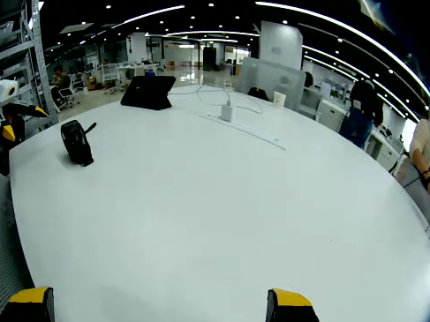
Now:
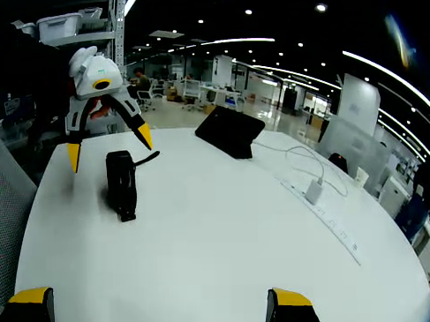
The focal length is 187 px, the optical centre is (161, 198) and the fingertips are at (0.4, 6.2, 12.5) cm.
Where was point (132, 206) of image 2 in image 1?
[89, 154]
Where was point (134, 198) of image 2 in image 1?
[89, 149]
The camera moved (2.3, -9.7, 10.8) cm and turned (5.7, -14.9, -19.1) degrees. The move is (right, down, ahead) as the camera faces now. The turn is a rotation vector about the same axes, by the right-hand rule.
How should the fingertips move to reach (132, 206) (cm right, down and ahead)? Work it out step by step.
In image 1: (89, 154)
Lens distortion: too large to triangulate
Estimated depth ≈ 30.0 cm
Right of the camera = (x - centre x) · depth / focal length = (132 - 161) · 30.0 / 187 = -4.7 cm
Down from the camera = (y - centre y) · depth / focal length = (206 - 198) · 30.0 / 187 = 1.3 cm
From the fingertips = (right, down, depth) - fingertips = (-4.7, 1.3, 30.0) - (0.4, 6.2, 12.5) = (-5.1, -4.9, 17.5) cm
Between the fingers? no
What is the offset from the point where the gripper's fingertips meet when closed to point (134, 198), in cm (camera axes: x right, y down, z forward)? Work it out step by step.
In image 1: (89, 149)
Lens distortion: too large to triangulate
Estimated depth ≈ 30.1 cm
Right of the camera = (x - centre x) · depth / focal length = (134 - 161) · 30.1 / 187 = -4.3 cm
Down from the camera = (y - centre y) · depth / focal length = (198 - 198) · 30.1 / 187 = 0.0 cm
From the fingertips = (right, down, depth) - fingertips = (-4.3, 0.0, 30.1) - (0.4, 6.2, 12.5) = (-4.7, -6.2, 17.6) cm
Between the fingers? no
